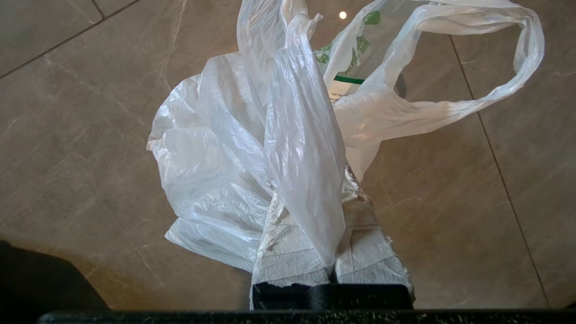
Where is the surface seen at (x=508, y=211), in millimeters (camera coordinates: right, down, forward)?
(391, 85, 509)

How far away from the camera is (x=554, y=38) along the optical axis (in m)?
0.463

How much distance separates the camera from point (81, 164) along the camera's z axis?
0.394 metres

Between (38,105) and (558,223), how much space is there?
0.857 metres

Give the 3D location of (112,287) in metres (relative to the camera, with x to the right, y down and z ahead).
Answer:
(-0.261, 0.185, 0.432)

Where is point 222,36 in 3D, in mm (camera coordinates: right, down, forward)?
(-87, -170, 391)

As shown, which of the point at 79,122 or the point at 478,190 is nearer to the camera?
the point at 79,122

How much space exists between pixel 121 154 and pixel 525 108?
24.85 inches

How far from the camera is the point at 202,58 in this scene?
15.45 inches

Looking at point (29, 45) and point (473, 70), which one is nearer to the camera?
point (29, 45)

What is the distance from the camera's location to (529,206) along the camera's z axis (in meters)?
0.514

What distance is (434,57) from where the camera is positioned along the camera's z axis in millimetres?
439

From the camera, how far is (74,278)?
42.3 cm

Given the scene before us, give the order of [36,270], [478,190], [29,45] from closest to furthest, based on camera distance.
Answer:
[29,45], [36,270], [478,190]

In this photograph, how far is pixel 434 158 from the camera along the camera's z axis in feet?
1.534

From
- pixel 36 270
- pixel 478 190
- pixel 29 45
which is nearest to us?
pixel 29 45

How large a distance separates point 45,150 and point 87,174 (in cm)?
5.8

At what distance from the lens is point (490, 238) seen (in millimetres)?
514

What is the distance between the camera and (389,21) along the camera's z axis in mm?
418

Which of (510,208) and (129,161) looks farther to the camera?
(510,208)

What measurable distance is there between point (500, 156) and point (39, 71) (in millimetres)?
690

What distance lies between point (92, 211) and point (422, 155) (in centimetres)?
49.8

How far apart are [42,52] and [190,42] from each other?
0.590 feet
